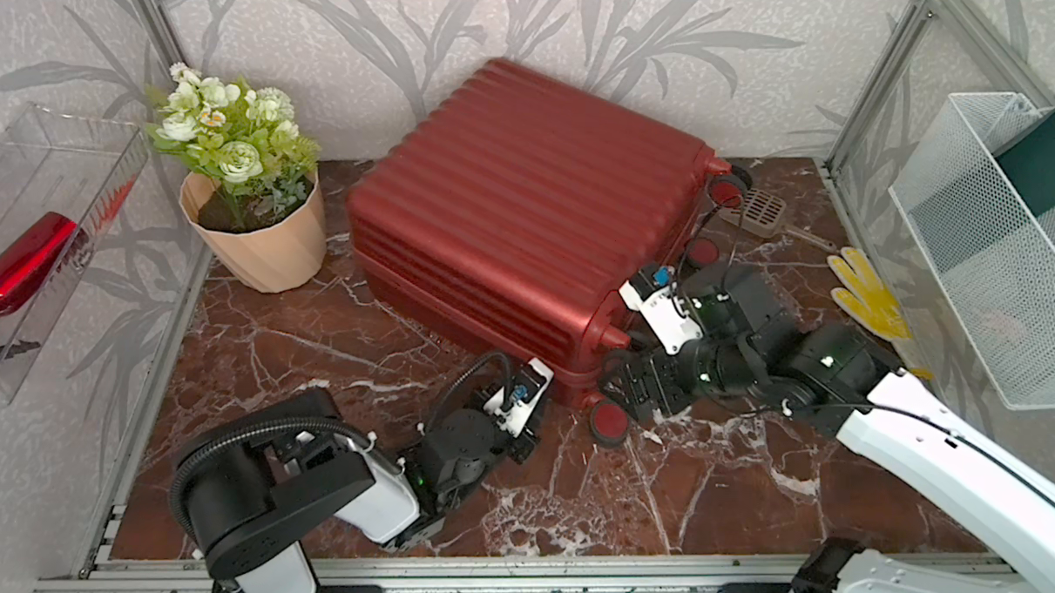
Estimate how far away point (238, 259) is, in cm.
94.5
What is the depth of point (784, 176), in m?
1.219
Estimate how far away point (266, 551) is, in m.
0.464
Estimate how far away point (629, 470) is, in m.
0.868
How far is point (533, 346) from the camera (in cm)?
80.4
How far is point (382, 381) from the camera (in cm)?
94.5
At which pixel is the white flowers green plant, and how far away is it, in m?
(262, 162), 0.872 m
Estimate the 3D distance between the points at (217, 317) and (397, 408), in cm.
34.2
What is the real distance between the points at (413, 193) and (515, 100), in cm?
24.6
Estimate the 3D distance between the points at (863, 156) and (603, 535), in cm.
84.9
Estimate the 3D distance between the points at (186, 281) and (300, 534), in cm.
77.4
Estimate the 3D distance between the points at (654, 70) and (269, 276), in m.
0.731
